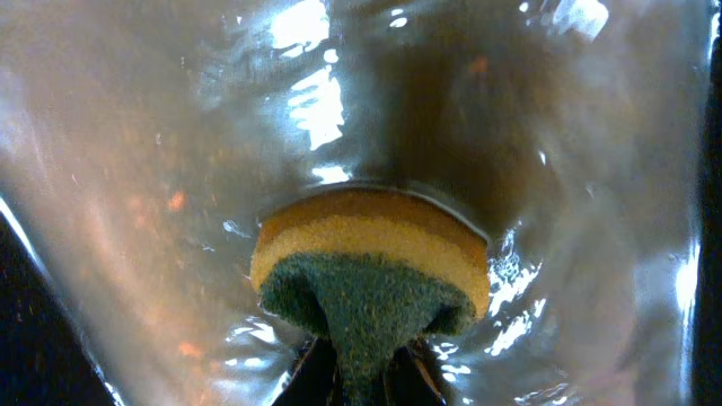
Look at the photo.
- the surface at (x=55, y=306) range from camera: 10.6 centimetres
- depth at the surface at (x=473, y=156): 7.7 centimetres
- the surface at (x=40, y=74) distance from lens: 8.5 centimetres
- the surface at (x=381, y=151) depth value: 7.8 centimetres
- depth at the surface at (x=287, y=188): 8.3 centimetres
